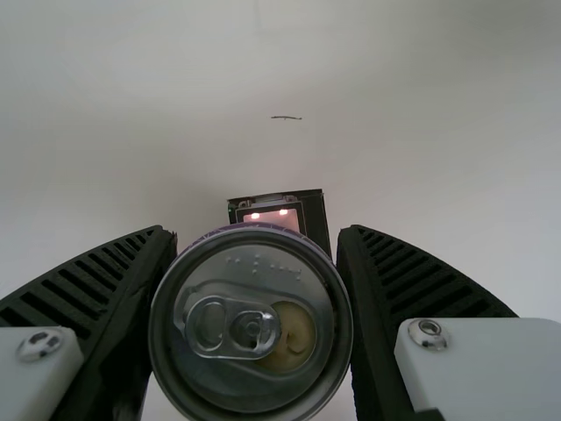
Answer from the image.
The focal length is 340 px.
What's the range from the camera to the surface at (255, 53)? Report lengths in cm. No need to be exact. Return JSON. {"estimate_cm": 26}
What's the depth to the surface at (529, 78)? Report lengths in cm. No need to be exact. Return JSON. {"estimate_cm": 29}
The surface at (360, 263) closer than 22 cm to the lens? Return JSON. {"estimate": true}
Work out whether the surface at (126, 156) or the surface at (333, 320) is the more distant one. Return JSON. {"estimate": "surface at (126, 156)"}
